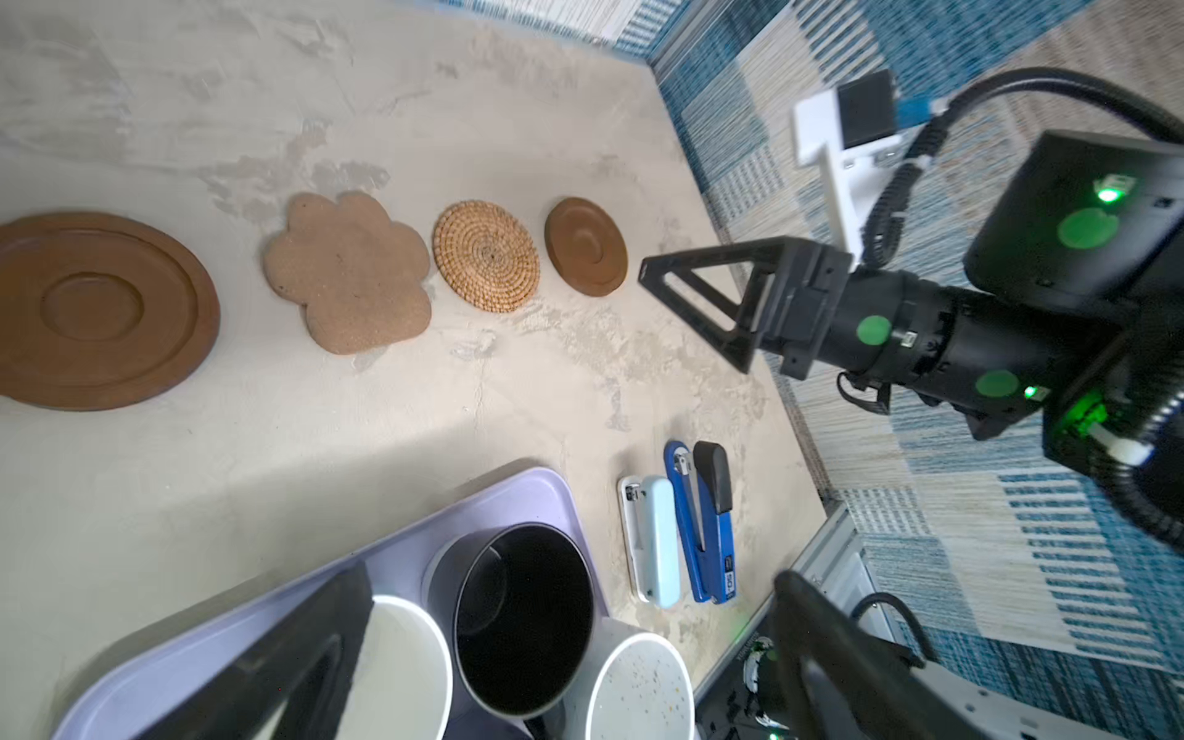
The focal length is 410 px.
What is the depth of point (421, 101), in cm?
40.6
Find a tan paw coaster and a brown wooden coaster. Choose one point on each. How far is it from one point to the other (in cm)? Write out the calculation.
Tan paw coaster: pixel (347, 260), depth ≈ 32.2 cm
Brown wooden coaster: pixel (108, 299), depth ≈ 24.2 cm
Offset across the image ≈ 10.5 cm
Depth offset = 32.2 - 24.2 = 8.0 cm
Total distance = sqrt(offset across the image^2 + depth offset^2) = sqrt(10.5^2 + 8.0^2) = 13.2 cm
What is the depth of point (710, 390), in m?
0.535
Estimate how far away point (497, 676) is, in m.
0.242
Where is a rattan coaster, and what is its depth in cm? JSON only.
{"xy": [487, 258], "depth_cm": 39.4}
